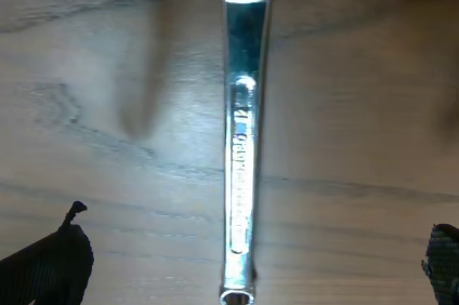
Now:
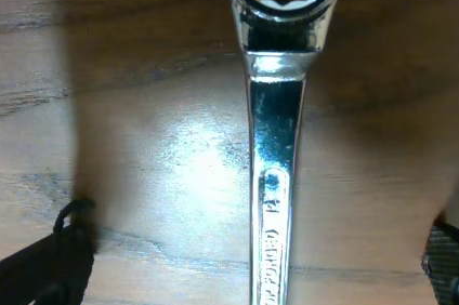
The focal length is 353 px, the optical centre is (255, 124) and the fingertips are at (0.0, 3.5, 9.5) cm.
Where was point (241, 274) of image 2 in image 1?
[219, 181]
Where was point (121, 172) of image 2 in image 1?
[119, 84]
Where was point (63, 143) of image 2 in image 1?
[71, 55]
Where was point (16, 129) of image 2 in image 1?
[32, 41]
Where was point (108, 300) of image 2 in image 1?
[106, 201]
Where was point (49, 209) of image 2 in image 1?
[58, 116]
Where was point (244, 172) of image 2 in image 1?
[221, 86]
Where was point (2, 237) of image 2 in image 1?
[18, 141]
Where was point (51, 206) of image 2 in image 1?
[59, 113]
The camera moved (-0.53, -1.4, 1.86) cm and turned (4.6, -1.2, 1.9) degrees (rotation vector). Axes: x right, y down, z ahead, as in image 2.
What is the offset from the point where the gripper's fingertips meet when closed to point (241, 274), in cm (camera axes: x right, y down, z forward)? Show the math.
Match in image 1: (219, 181)
Lens distortion: small
With the camera's turn undone = (219, 181) rotated by (-4.6, 1.2, -1.9) degrees = (228, 211)
Shift in y = 211 - 274 = -63 px
Pixels from centre = 211 - 124 = 87 px
Depth = (focal length * move down - pixels from centre * move ahead) / shift = (353 * (-1.4) - 87 * 1.86) / (-63) = (-494.2 - 161.82) / (-63) = -656.02 / (-63) = 10.4 cm
Right of the camera = (x - centre x) * depth / focal length = (241 - 255) * 10.4 / 353 = -0.4 cm
Down from the camera = (y - centre y) * depth / focal length = (274 - 124) * 10.4 / 353 = 4.4 cm
Offset = (right, down, depth) - fingertips = (-0.4, 4.4, 10.4) - (0.0, 3.5, 9.5) = (-0.4, 0.9, 0.9) cm
Would the fingertips close on that exact spot? maybe
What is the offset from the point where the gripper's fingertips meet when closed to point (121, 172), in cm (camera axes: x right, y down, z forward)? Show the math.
Match in image 1: (119, 84)
Lens distortion: small
With the camera's turn undone = (119, 84) rotated by (-4.6, 1.2, -1.9) degrees = (127, 117)
Shift in y = 117 - 172 = -55 px
Pixels from centre = 117 - 124 = -7 px
Depth = (focal length * move down - pixels from centre * move ahead) / shift = (353 * (-1.4) - (-7) * 1.86) / (-55) = (-494.2 - (-13.02)) / (-55) = -481.18 / (-55) = 8.7 cm
Right of the camera = (x - centre x) * depth / focal length = (121 - 255) * 8.7 / 353 = -3.3 cm
Down from the camera = (y - centre y) * depth / focal length = (172 - 124) * 8.7 / 353 = 1.2 cm
Offset = (right, down, depth) - fingertips = (-3.3, 1.2, 8.7) - (0.0, 3.5, 9.5) = (-3.3, -2.3, -0.8) cm
Would the fingertips close on that exact spot? no
